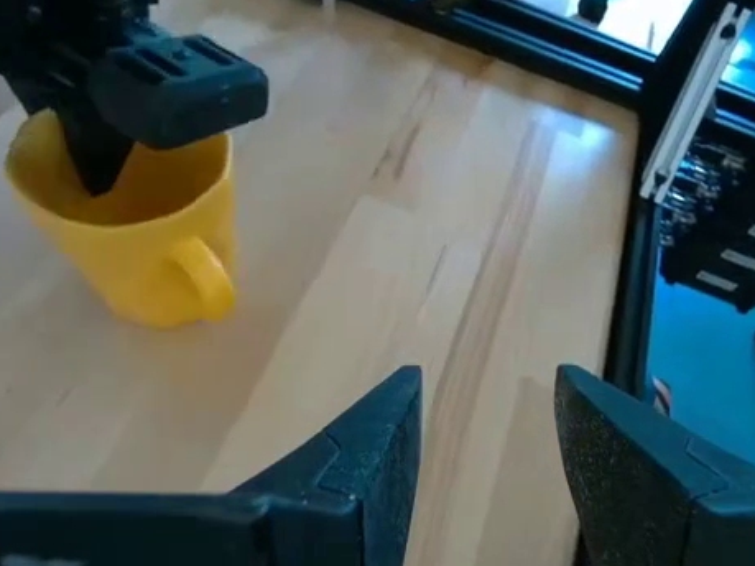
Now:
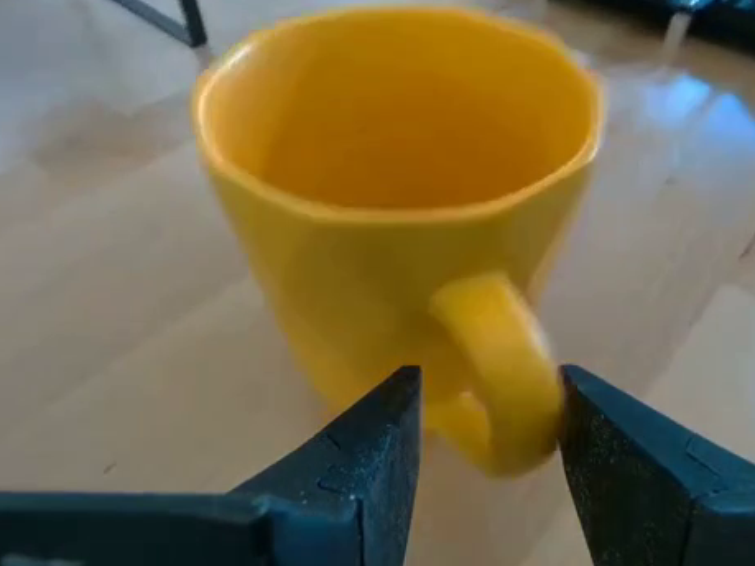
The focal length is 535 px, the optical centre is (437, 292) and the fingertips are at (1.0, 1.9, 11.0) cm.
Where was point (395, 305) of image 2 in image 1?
[155, 259]
